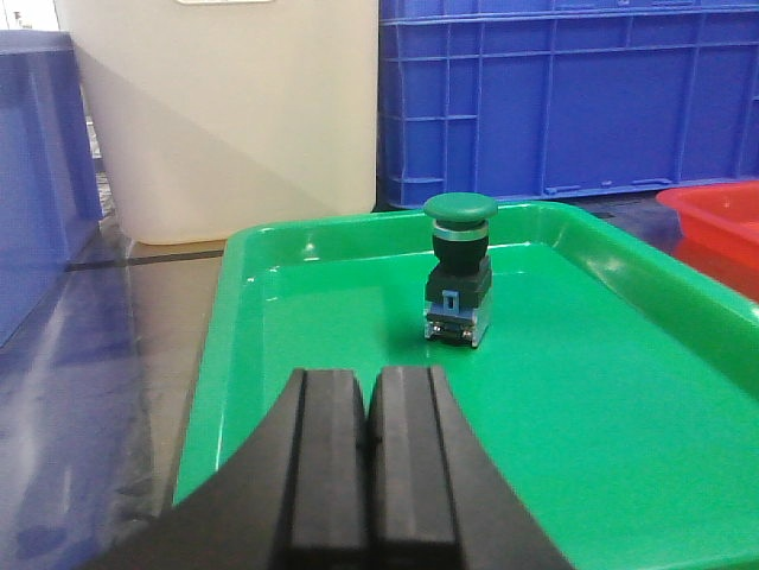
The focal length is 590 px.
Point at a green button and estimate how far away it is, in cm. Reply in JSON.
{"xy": [457, 207], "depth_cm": 28.8}
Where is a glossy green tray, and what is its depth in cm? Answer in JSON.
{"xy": [607, 391], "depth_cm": 26.7}
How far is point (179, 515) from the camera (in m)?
0.069
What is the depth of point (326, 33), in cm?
43.9
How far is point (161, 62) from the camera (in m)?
0.424
